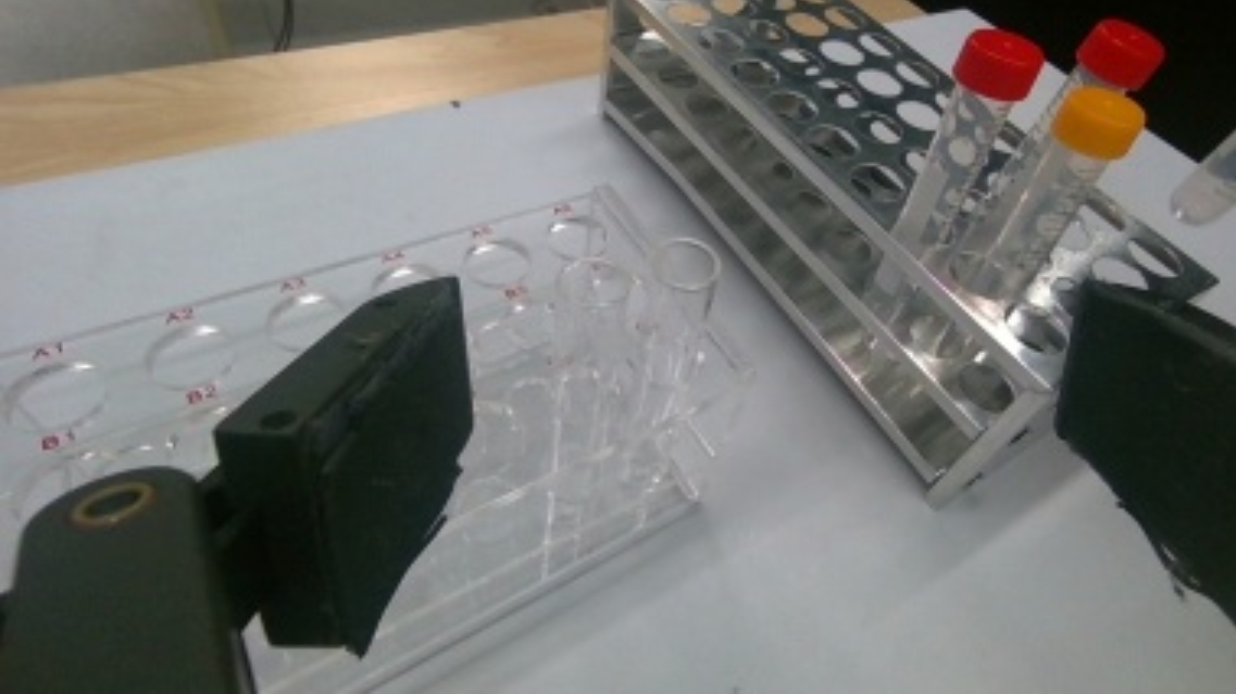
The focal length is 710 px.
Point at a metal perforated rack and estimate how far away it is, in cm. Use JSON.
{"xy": [774, 99], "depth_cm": 26.5}
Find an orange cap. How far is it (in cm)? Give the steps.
Location: (1097, 125)
Endpoints: (1062, 104), (1132, 139)
Span in pixels = sqrt((1132 - 1062)^2 + (139 - 104)^2) = 78 px
Real span: about 2.0 cm
Depth = focal length * real span / span in pixels = 710 * 2.0 / 78 = 18.2 cm
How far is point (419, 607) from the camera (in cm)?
19.2
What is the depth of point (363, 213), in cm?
28.7
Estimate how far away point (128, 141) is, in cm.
31.7
